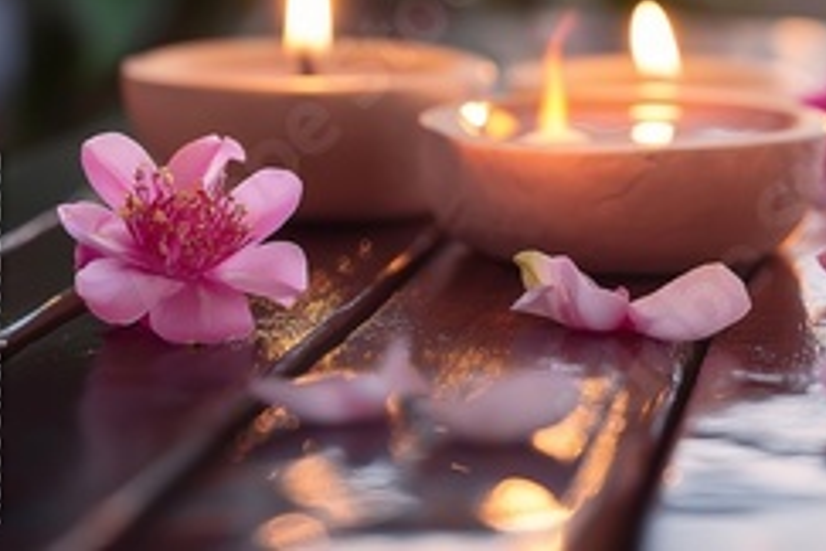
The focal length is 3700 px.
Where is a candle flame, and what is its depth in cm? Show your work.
Location: (555, 90)
Edge pixels: (552, 141), (565, 15)
Size in pixels = sqrt((565 - 552)**2 + (141 - 15)**2) = 127 px
Physical size ~ 3.0 cm
Depth = focal length * physical size / size in pixels = 3700 * 3.0 / 127 = 87.4 cm
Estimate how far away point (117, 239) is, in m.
0.780
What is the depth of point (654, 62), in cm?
100.9
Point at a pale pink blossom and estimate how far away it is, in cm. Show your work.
Location: (181, 239)
Edge pixels: (59, 209), (307, 270)
Size in pixels = sqrt((307 - 59)**2 + (270 - 209)**2) = 255 px
Physical size ~ 5.4 cm
Depth = focal length * physical size / size in pixels = 3700 * 5.4 / 255 = 78.4 cm
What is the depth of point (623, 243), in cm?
83.2
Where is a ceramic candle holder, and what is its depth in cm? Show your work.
Location: (627, 178)
Edge pixels: (423, 181), (820, 175)
Size in pixels = sqrt((820 - 423)**2 + (181 - 175)**2) = 397 px
Physical size ~ 9.0 cm
Depth = focal length * physical size / size in pixels = 3700 * 9.0 / 397 = 83.9 cm
